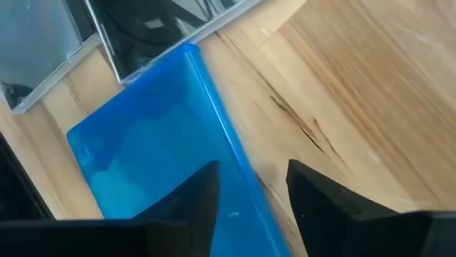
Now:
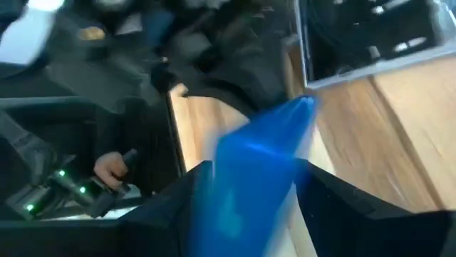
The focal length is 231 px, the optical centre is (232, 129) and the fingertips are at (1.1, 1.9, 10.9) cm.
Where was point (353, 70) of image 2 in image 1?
[152, 59]
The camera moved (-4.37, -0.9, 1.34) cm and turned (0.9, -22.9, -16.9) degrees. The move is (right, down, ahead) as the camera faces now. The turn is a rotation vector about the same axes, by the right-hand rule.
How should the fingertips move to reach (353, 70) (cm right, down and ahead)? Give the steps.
Same point in image 1: (152, 59)
Lens distortion: small
Corrected for the turn = (152, 59) rotated by (-0.9, 22.9, 16.9) degrees = (268, 59)
Disparity in x = 268 - 353 = -85 px
Pixels from centre = 268 - 232 = 36 px
Depth = (focal length * move right - pixels from centre * move ahead) / disparity = (231 * (-4.37) - 36 * 1.34) / (-85) = (-1009.47 - 48.24) / (-85) = -1057.71 / (-85) = 12.4 cm
Right of the camera = (x - centre x) * depth / focal length = (353 - 232) * 12.4 / 231 = 6.5 cm
Down from the camera = (y - centre y) * depth / focal length = (70 - 129) * 12.4 / 231 = -3.2 cm
From the fingertips = (right, down, depth) - fingertips = (6.5, -3.2, 12.4) - (1.1, 1.9, 10.9) = (5.4, -5.1, 1.5) cm
Between the fingers? no
